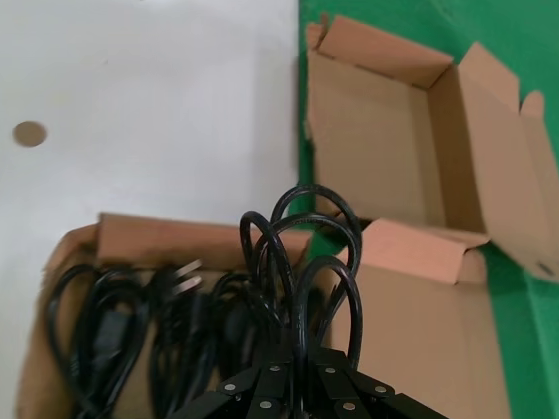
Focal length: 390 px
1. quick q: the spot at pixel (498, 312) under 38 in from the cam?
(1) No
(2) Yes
2
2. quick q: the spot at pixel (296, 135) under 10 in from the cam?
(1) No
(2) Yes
1
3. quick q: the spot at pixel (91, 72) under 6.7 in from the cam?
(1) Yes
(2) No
2
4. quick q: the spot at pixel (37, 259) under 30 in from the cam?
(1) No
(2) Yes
2
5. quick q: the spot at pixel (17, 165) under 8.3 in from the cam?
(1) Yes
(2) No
2
